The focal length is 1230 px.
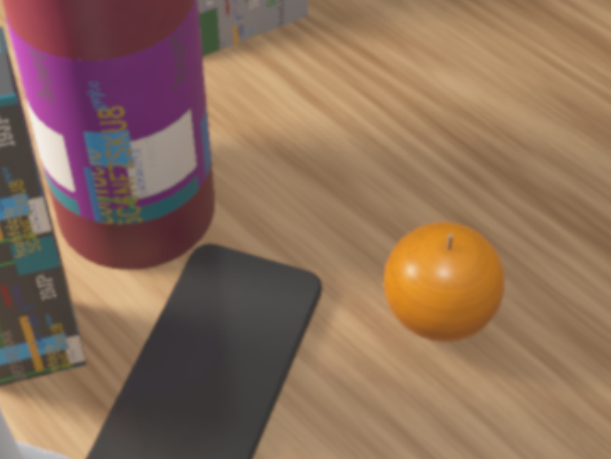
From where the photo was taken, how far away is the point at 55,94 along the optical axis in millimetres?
559

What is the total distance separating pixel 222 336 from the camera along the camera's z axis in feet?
2.043

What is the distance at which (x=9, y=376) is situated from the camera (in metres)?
0.609

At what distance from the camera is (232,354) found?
0.616m

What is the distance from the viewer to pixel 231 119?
725 mm
